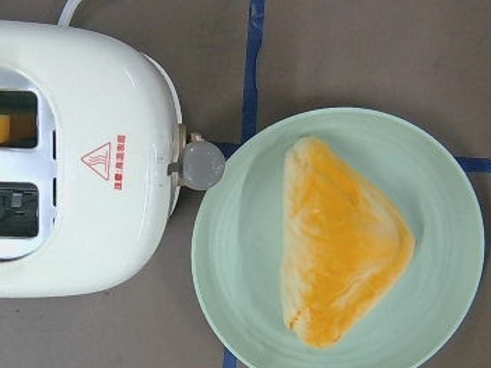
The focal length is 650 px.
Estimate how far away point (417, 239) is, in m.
0.46
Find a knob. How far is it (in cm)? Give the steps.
Position in the image: (203, 158)
Endpoints: (194, 190), (209, 143)
Apparent size = √((209 - 194)² + (190 - 143)²) = 49 px
Actual size ≈ 2.4 cm
Distance from the camera = focal length × actual size / apparent size = 650 × 2.4 / 49 = 31.8 cm
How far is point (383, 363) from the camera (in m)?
0.47
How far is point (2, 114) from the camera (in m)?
0.30
